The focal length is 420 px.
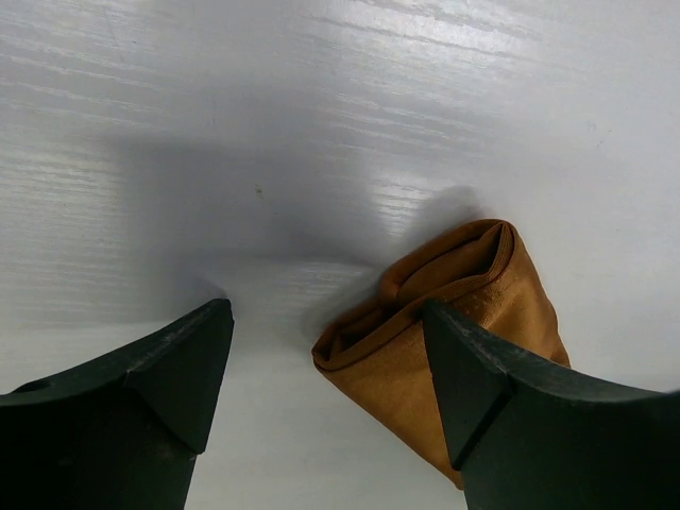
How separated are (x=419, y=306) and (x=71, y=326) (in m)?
0.120

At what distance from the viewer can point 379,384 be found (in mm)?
165

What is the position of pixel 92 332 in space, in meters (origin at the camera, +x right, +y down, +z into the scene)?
(-0.086, 0.024, 0.141)

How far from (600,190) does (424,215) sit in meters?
0.076

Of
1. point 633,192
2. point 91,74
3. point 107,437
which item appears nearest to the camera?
point 107,437

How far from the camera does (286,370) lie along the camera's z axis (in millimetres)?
175

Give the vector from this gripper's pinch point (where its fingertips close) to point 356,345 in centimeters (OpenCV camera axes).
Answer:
(1.1, 1.6, 0.7)

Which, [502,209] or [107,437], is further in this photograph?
[502,209]

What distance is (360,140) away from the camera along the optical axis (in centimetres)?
12.9

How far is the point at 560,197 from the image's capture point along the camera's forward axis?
16.1cm

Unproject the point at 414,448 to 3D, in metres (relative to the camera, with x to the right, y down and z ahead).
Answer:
(0.033, 0.087, 0.192)

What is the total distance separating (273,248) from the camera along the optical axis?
14.2 cm

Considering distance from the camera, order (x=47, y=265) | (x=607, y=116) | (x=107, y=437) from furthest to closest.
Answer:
(x=607, y=116) → (x=47, y=265) → (x=107, y=437)

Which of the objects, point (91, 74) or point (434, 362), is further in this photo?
point (434, 362)

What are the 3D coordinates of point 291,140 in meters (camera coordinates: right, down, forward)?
(-0.015, -0.036, 0.123)

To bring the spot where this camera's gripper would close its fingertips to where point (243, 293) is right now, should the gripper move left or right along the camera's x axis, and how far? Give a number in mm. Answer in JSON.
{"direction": "left", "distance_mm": 30}

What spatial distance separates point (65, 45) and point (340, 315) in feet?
0.390

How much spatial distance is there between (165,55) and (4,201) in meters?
0.060

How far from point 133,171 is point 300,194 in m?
0.049

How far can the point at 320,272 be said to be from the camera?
15.2 centimetres

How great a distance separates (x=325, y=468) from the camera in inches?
8.80

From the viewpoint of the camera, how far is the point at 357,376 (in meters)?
0.161

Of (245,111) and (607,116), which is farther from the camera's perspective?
(607,116)

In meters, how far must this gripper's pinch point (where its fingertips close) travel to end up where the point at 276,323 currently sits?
0.024

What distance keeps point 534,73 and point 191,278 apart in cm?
13.0

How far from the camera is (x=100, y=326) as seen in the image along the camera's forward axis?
0.463ft

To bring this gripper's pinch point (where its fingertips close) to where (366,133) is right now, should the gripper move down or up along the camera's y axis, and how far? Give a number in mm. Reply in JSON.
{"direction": "up", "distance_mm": 55}
